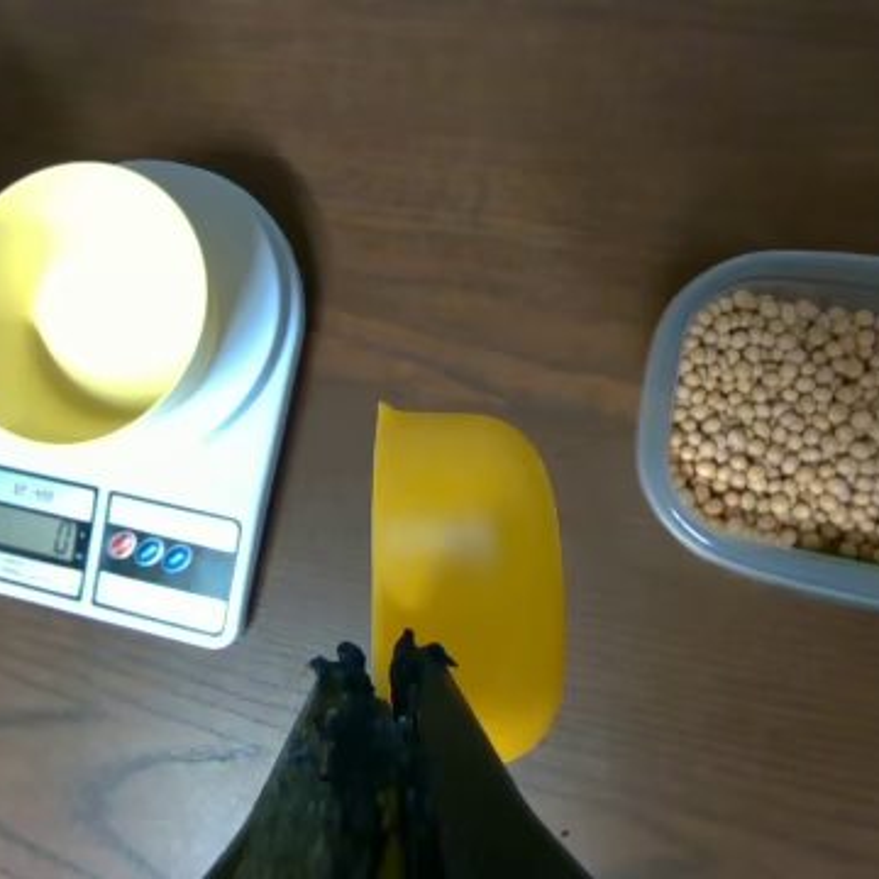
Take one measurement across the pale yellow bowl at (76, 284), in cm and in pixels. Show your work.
Physical span ≈ 11.6 cm
Opposite edges: (74, 164), (74, 443)
Span in pixels = 443 - 164 = 279 px
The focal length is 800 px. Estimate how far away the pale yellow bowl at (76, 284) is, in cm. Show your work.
Distance = focal length * physical span / span in pixels = 800 * 11.6 / 279 = 33.3 cm
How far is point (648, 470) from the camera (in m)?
0.28
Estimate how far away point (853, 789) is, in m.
0.33
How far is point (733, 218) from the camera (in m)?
0.36
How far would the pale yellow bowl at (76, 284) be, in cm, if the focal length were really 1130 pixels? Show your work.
Distance = focal length * physical span / span in pixels = 1130 * 11.6 / 279 = 47.0 cm
